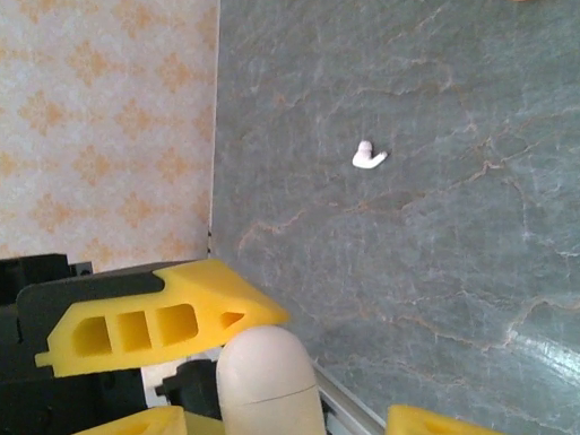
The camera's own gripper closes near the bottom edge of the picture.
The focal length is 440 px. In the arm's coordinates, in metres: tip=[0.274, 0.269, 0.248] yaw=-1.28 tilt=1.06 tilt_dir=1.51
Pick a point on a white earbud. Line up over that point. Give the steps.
White earbud: pixel (369, 157)
Spot straight below the gripper: (285, 425)
Offset right in the picture: about -0.220 m (as if seen from straight overhead; perspective puts the point's pixel right of the landing spot)
Offset up in the picture: about 0.078 m
Picture right, in the arm's axes = (cos(yaw), sin(yaw)) = (cos(-1.28), sin(-1.28)) = (0.287, -0.958)
Picture up, in the arm's axes = (-sin(yaw), cos(yaw)) = (0.958, 0.287)
Move = offset right * picture right + offset up * picture up = -0.220 * (0.287, -0.958) + 0.078 * (0.958, 0.287) = (0.012, 0.233) m
Goal = tip + move = (0.274, 0.269) + (0.012, 0.233) = (0.286, 0.502) m
Length of the move = sqrt(0.012^2 + 0.233^2) = 0.233 m
Lined up before the move (within 0.02 m)? 0.233 >= 0.02, so no
